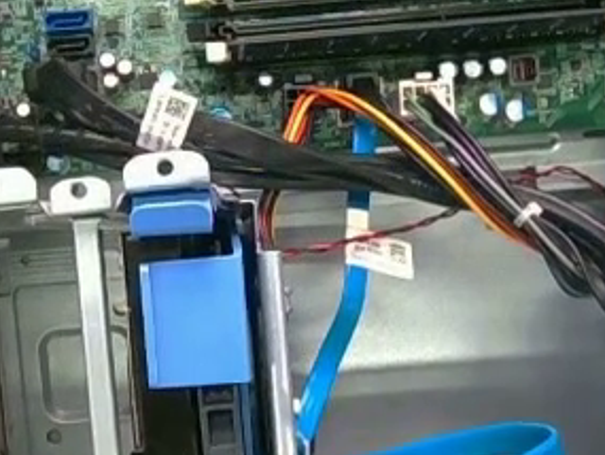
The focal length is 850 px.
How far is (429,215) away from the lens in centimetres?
30.2

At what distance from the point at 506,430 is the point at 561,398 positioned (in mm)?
145

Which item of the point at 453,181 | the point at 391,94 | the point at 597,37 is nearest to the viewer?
the point at 453,181

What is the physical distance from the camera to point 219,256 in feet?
0.568

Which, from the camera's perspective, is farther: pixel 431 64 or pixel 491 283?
pixel 491 283

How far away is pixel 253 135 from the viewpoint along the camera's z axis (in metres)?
0.246

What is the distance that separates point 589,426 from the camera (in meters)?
0.341

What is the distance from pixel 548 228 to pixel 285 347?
0.113 m

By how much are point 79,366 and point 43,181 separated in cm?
7.2

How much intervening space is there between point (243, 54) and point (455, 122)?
7.7cm

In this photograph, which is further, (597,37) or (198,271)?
(597,37)

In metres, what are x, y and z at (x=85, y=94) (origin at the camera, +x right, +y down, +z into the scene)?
(-0.065, -0.039, 0.249)

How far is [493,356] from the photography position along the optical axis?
1.110ft

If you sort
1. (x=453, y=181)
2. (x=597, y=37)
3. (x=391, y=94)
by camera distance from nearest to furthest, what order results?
(x=453, y=181) → (x=391, y=94) → (x=597, y=37)

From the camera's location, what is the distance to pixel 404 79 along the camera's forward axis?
0.311 metres

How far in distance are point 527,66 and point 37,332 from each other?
0.208m

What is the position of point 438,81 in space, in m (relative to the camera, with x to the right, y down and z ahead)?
(0.046, -0.049, 0.299)

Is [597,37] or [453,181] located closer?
[453,181]

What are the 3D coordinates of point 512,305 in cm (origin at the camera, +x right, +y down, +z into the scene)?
(8.2, 3.1, 34.0)

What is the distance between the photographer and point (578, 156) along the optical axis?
0.331m

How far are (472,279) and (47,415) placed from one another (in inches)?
6.87

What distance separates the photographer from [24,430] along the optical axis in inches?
12.40

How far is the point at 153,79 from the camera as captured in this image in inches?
12.02
